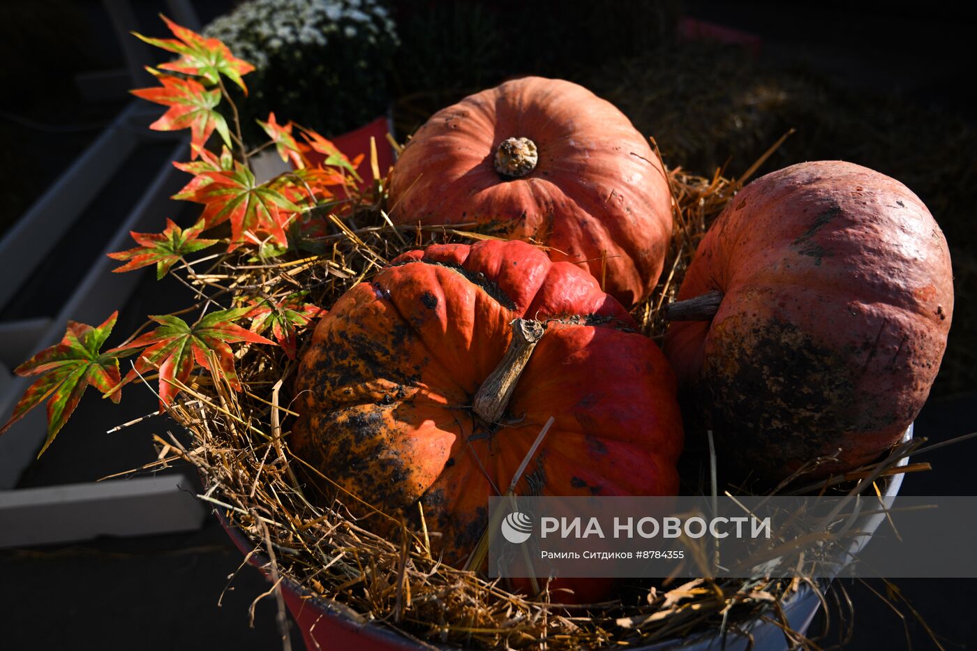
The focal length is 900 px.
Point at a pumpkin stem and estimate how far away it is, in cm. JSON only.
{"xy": [507, 370], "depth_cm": 65.9}
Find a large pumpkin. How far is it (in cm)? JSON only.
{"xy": [460, 350], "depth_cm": 70.1}
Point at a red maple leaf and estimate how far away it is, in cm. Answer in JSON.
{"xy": [188, 348], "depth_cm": 72.4}
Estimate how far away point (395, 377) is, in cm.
69.5
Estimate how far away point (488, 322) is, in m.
0.70
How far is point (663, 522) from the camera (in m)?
0.66
